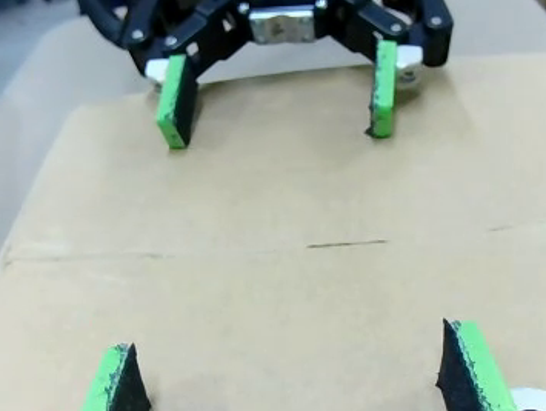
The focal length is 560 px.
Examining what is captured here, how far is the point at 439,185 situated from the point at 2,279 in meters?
0.17

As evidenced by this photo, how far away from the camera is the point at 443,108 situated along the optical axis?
0.24m

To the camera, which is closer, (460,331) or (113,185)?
(460,331)

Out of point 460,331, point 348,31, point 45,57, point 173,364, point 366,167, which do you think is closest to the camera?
point 460,331

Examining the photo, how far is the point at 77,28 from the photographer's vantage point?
654 millimetres

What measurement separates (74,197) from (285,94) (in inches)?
4.31

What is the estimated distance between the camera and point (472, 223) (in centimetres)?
18.4

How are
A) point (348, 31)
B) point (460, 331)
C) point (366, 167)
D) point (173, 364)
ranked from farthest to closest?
point (348, 31) > point (366, 167) > point (173, 364) > point (460, 331)

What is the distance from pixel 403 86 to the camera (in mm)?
252

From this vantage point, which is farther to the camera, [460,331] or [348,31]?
[348,31]

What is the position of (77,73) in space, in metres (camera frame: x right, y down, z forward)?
(-0.208, -0.142, 0.564)

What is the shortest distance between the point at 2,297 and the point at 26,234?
35 mm

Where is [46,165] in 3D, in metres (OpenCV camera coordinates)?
(-0.106, -0.019, 0.250)

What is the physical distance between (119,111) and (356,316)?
6.76 inches

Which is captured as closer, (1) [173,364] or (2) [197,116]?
(1) [173,364]

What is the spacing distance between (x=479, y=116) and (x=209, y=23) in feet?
0.42

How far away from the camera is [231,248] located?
19.4 cm

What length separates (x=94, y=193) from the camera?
0.23 m

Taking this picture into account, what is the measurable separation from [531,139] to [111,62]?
1.538 feet

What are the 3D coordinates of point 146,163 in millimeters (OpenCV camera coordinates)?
(-55, -18, 240)

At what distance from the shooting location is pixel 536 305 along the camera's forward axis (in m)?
0.15

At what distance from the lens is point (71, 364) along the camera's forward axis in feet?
0.53

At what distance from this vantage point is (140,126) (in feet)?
0.86
